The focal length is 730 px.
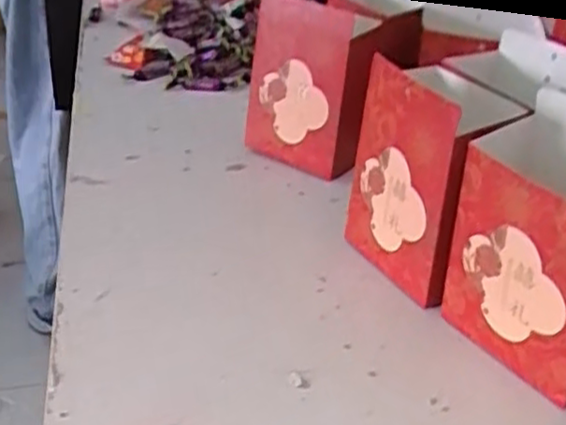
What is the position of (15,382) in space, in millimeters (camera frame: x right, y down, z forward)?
(-523, 332, 1401)

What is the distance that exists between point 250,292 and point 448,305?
0.429 ft

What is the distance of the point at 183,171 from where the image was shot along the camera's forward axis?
64.5cm

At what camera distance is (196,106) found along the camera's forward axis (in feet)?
2.486

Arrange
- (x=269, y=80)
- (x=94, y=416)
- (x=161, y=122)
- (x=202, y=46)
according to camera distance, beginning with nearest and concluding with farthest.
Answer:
1. (x=94, y=416)
2. (x=269, y=80)
3. (x=161, y=122)
4. (x=202, y=46)

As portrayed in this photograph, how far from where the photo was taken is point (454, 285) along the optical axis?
18.21 inches

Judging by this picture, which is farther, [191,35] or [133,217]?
[191,35]

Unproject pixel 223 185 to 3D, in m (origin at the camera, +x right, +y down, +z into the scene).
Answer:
(-0.052, -0.023, 0.632)

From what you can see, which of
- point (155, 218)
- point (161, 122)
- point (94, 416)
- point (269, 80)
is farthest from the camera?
point (161, 122)

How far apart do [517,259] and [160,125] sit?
41.0cm

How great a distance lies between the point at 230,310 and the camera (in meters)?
0.482

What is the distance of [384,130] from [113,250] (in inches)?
8.36

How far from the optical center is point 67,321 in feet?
1.528

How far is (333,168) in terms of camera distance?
2.067 feet

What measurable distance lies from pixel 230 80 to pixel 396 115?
36.3 centimetres

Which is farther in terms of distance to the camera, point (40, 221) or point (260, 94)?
point (40, 221)

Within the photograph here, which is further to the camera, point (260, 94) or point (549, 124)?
point (260, 94)

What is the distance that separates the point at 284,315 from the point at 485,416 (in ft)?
0.449

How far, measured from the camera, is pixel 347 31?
56.2 centimetres

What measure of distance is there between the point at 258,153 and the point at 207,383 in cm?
28.4

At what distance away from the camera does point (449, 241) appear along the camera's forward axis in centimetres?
46.1

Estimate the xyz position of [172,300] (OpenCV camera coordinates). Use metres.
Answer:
(-0.074, 0.059, 0.487)

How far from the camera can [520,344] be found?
1.406ft
